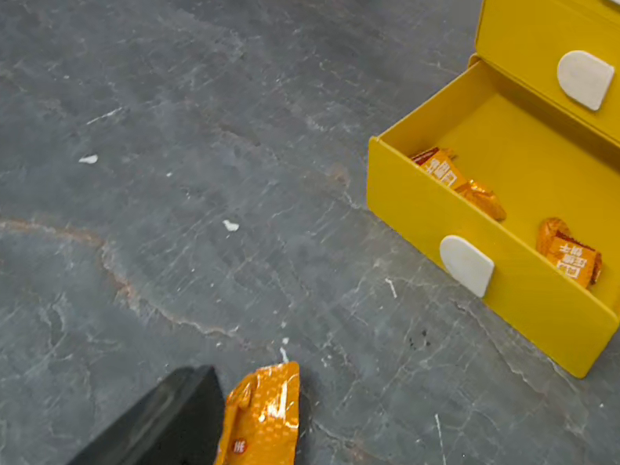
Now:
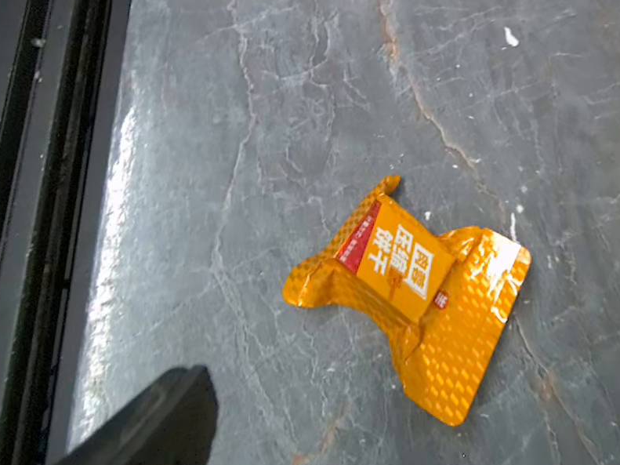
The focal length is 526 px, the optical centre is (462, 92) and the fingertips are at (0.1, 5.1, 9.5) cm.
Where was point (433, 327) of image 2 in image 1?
out of view
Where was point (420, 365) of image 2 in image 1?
out of view
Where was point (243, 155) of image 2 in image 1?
[3, 462]
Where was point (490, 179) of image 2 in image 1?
[252, 335]
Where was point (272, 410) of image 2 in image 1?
out of view
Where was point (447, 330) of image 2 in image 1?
[253, 464]
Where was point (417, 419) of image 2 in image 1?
out of view
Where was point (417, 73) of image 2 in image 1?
[157, 296]
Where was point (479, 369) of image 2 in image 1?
out of view
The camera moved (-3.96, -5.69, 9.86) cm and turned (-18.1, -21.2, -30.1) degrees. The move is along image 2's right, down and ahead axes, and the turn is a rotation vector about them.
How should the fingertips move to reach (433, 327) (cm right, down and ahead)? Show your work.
In image 1: out of view, so can't triangulate
Depth ≈ 21.1 cm
Right of the camera ≈ -1.2 cm
Down from the camera ≈ 8.8 cm
From the fingertips = (right, down, depth) − fingertips = (-1.2, 8.8, 21.1) − (0.1, 5.1, 9.5) = (-1.3, 3.7, 11.6) cm
Between the fingers? no
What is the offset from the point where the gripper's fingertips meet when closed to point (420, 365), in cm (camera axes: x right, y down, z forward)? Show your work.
In image 1: out of view, so can't triangulate
Depth ≈ 20.2 cm
Right of the camera ≈ -1.6 cm
Down from the camera ≈ 9.8 cm
From the fingertips = (right, down, depth) − fingertips = (-1.6, 9.8, 20.2) − (0.1, 5.1, 9.5) = (-1.7, 4.7, 10.7) cm
Between the fingers? no
